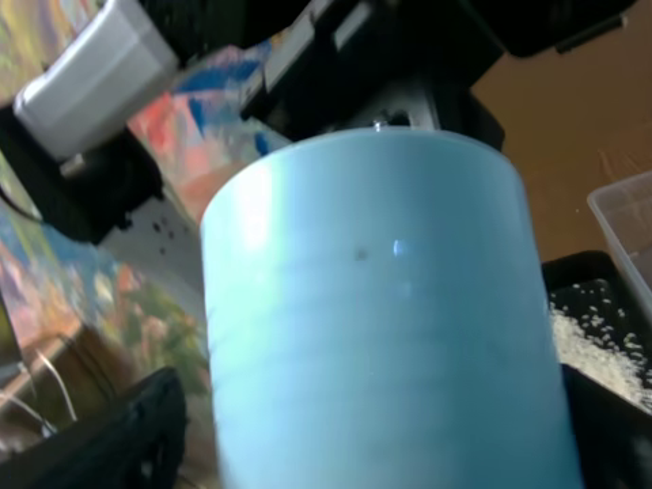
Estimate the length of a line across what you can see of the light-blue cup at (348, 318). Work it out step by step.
True span ≈ 6.5 cm
Edge pixels: (209, 329), (545, 303)
Span in the image = √((545 − 209)² + (329 − 303)²) = 337 px
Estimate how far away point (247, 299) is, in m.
0.078
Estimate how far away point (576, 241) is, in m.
0.634
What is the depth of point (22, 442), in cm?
124.2
